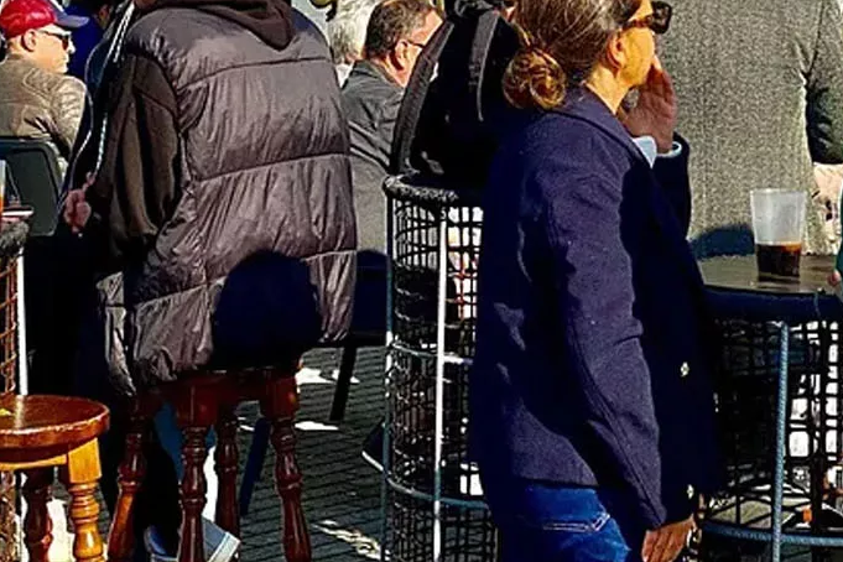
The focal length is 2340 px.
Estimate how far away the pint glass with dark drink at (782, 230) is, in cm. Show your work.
Edge pixels: (778, 188), (778, 282)
Real size ≈ 19.5 cm
Size in pixels = 282 - 188 = 94 px
Distance = focal length × real size / size in pixels = 2340 × 19.5 / 94 = 485.4 cm
